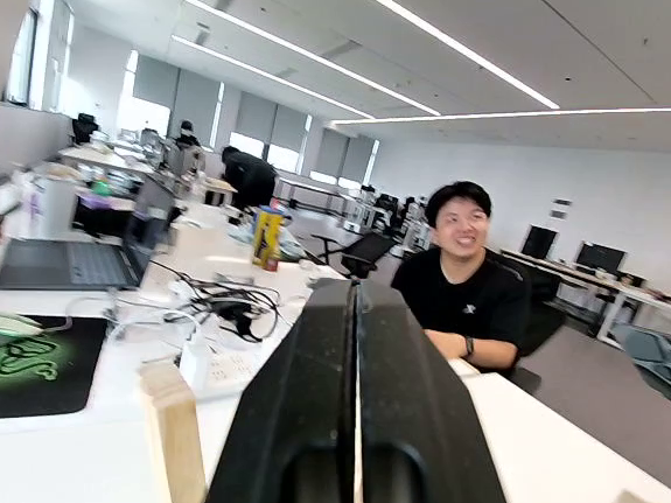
Depth check: which is nearer the camera, the point at (500, 495) or the point at (30, 323)? Use a full sentence.
Answer: In this photo, of the point at (500, 495) and the point at (30, 323), the one closer to the camera is the point at (500, 495).
Depth check: which is nearer the camera, the point at (476, 207) or the point at (79, 466)? Use a full sentence.
Answer: In this photo, of the point at (476, 207) and the point at (79, 466), the one closer to the camera is the point at (79, 466).
Depth check: which is nearer the camera, the point at (21, 350) or the point at (282, 318)? Use a full sentence.
Answer: In this photo, of the point at (21, 350) and the point at (282, 318), the one closer to the camera is the point at (21, 350).
how far the point at (282, 318) from the point at (79, 466)
No need to be exact. Use a full sentence.
Answer: The distance separating the point at (282, 318) and the point at (79, 466) is roughly 0.51 m.
how far away is the point at (509, 412) from the camera in this shot
No need to be exact. Use a full sentence.
Answer: From the viewpoint of this photo, the point at (509, 412) is 0.68 m away.
What's the straight distance from the point at (30, 323) over to the point at (476, 207)? No need to be exact. Use a full sentence.
Answer: A straight line from the point at (30, 323) to the point at (476, 207) would be 1.01 m long.
